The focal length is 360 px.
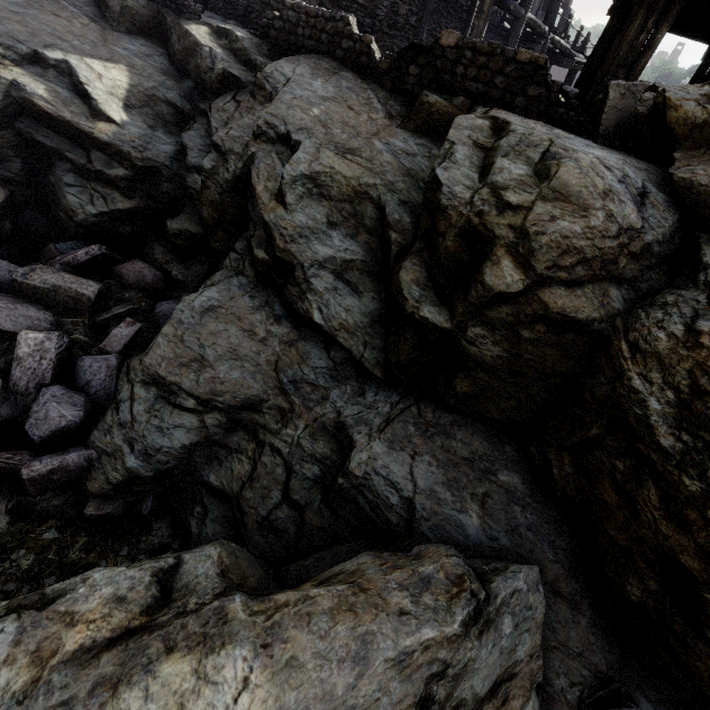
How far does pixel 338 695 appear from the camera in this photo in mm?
2314

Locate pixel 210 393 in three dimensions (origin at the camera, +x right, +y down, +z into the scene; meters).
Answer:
(-2.11, 0.56, 5.25)

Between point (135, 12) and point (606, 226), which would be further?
point (135, 12)

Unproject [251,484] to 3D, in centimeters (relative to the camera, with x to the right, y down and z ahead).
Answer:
(-143, 177, 493)

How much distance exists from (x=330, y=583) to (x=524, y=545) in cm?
243

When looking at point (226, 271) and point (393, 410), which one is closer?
point (393, 410)

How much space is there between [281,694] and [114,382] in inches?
205

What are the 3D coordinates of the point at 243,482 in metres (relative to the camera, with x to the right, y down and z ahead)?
(-1.56, 1.77, 5.00)

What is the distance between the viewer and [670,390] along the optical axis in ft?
10.4

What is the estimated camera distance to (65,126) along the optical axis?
22.3 ft

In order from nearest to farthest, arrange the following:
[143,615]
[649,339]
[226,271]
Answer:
[143,615] < [649,339] < [226,271]

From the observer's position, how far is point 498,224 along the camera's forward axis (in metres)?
3.66

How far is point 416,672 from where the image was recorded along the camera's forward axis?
257cm

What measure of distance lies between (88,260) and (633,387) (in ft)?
29.1

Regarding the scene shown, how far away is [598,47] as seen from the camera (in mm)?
10453

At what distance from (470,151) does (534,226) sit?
1655 millimetres

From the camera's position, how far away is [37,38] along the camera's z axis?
259 inches

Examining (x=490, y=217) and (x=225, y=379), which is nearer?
(x=490, y=217)

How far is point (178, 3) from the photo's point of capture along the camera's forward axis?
26.0 feet

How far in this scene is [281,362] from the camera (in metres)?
5.46

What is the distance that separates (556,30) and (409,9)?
621 cm

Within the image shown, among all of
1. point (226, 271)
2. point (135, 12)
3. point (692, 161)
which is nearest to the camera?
point (692, 161)

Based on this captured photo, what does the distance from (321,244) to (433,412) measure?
308 cm
